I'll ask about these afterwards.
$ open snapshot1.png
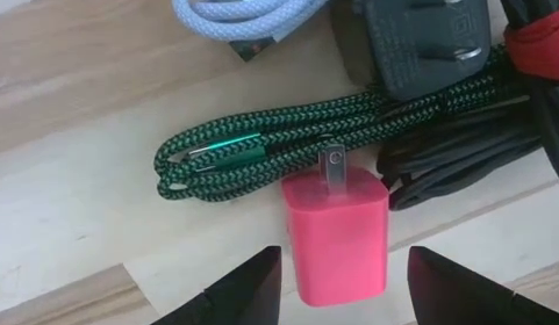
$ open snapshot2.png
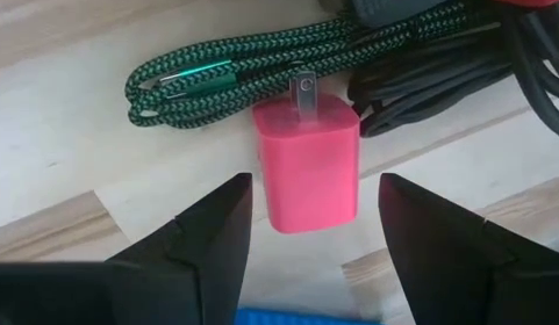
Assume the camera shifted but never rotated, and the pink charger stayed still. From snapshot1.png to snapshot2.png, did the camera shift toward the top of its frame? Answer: No
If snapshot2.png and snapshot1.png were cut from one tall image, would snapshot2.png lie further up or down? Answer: Down
